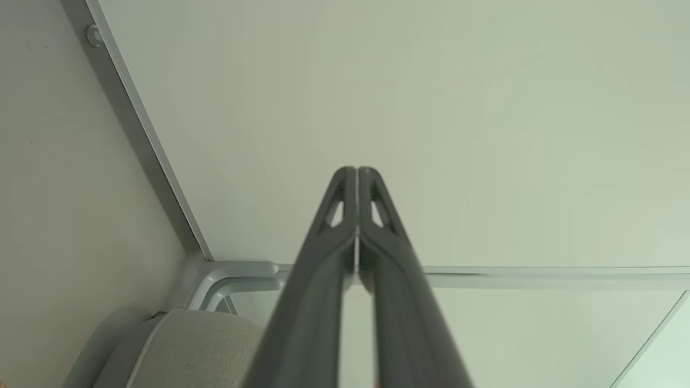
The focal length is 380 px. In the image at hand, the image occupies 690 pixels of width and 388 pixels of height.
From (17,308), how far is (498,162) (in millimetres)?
785

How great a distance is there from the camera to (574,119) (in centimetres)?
59.4

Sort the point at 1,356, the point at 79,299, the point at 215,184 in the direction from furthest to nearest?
the point at 215,184 → the point at 79,299 → the point at 1,356

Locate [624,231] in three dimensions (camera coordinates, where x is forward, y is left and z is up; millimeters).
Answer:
(751, -564, -75)

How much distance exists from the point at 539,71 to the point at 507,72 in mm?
46

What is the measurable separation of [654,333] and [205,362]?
3.542 feet

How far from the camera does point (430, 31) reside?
0.525 m

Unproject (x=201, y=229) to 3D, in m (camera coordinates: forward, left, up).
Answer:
(0.875, 0.330, -0.080)

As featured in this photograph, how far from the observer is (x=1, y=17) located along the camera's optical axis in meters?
0.468

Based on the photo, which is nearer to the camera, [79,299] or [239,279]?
[79,299]

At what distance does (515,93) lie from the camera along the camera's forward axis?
1.884ft

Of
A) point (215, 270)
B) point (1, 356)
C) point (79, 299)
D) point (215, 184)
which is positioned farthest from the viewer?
point (215, 270)

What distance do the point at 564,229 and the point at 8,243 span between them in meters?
0.945

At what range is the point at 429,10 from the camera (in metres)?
0.505

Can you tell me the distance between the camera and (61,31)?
0.568 meters

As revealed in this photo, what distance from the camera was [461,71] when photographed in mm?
562

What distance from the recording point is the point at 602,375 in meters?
1.130

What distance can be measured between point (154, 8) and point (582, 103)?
680mm

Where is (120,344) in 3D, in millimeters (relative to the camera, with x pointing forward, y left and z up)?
(669, 390, -262)

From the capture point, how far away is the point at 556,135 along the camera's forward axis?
61.8 centimetres

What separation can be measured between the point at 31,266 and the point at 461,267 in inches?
31.77

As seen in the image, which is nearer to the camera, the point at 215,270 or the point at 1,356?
the point at 1,356

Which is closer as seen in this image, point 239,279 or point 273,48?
point 273,48
